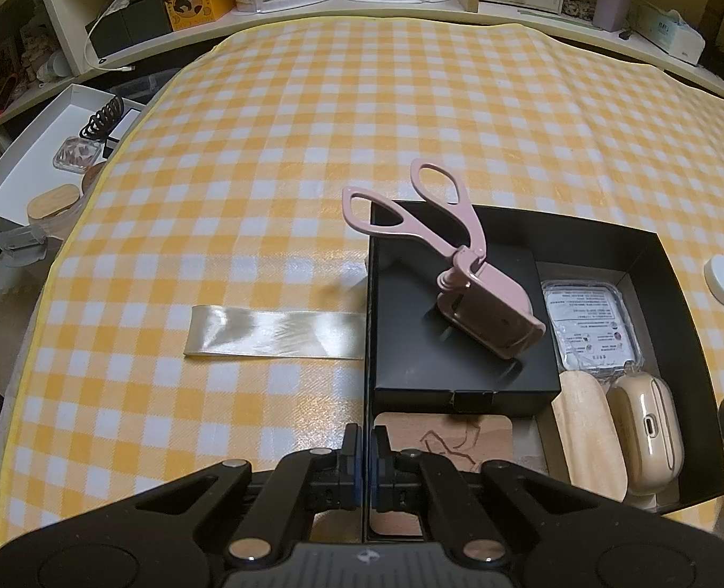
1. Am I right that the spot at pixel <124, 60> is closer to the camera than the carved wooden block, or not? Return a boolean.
false
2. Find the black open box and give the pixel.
<671, 334>
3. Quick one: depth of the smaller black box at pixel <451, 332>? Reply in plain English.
Measured from the camera, the smaller black box at pixel <451, 332> is 0.200 meters away.
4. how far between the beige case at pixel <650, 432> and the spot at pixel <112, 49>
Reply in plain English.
The beige case at pixel <650, 432> and the spot at pixel <112, 49> are 0.925 meters apart.
